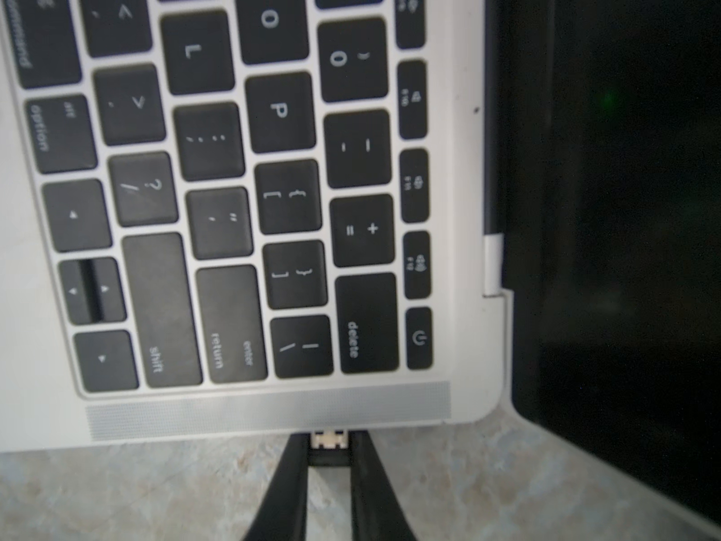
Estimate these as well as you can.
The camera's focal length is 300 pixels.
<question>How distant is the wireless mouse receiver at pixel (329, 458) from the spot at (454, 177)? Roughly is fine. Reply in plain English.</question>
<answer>Roughly 3 inches in a straight line.</answer>
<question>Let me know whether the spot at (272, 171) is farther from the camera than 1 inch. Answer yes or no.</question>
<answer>yes</answer>
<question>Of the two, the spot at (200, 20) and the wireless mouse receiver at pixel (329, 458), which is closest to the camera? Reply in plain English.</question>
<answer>The spot at (200, 20) is closer to the camera.</answer>
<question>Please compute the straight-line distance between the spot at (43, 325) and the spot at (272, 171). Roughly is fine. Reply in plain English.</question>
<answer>Estimated: 3 inches.</answer>
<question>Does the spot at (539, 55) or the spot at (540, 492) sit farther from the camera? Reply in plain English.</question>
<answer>The spot at (540, 492).</answer>
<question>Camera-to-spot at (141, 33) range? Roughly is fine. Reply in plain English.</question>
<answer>I'd estimate 3 inches.</answer>
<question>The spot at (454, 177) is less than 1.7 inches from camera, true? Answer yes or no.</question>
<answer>no</answer>
